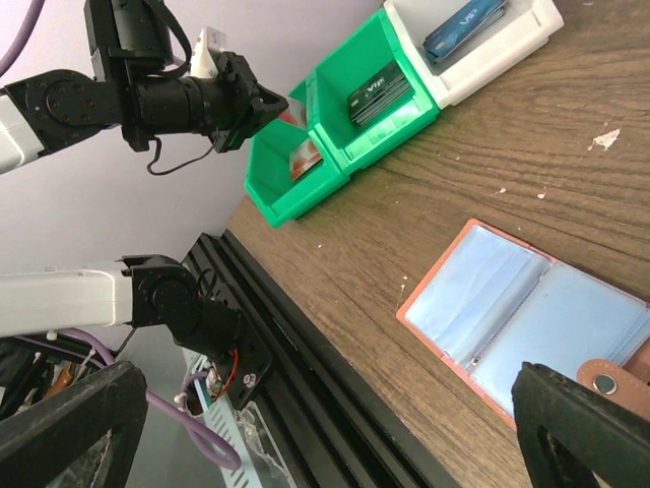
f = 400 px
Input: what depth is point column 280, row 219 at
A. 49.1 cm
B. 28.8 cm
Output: A.
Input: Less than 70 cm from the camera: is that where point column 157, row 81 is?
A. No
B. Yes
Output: B.
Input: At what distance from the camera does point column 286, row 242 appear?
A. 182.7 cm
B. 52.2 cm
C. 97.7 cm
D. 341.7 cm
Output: B.
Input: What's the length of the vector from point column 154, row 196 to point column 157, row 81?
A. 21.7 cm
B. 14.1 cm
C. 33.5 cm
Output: C.
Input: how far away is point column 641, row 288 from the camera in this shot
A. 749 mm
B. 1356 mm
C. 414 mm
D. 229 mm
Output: D.
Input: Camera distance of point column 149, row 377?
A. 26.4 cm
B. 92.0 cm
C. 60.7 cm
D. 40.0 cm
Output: C.
